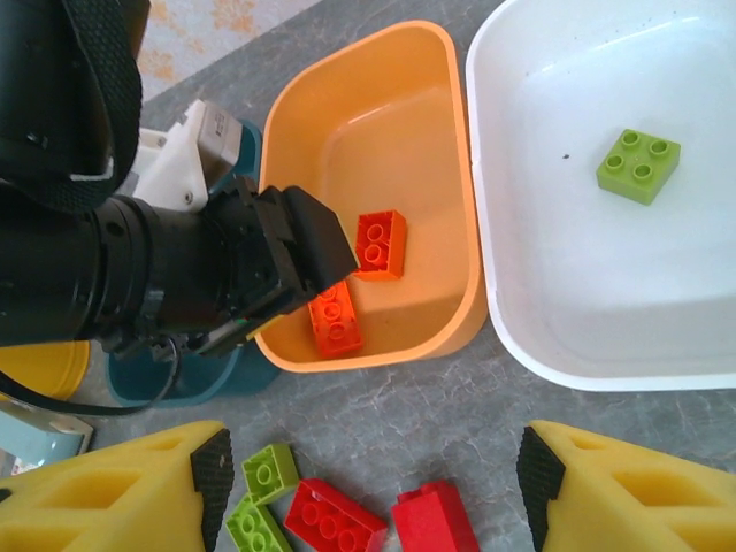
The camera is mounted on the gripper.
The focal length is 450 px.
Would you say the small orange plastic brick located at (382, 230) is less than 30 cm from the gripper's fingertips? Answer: Yep.
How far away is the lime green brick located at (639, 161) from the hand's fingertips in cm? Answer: 24.3 cm.
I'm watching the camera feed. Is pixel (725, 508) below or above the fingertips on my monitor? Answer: Below.
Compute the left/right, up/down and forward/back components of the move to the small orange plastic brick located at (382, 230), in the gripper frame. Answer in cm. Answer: 0.7 cm right, 4.3 cm down, 23.8 cm forward.
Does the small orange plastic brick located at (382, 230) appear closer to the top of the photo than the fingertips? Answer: Yep.
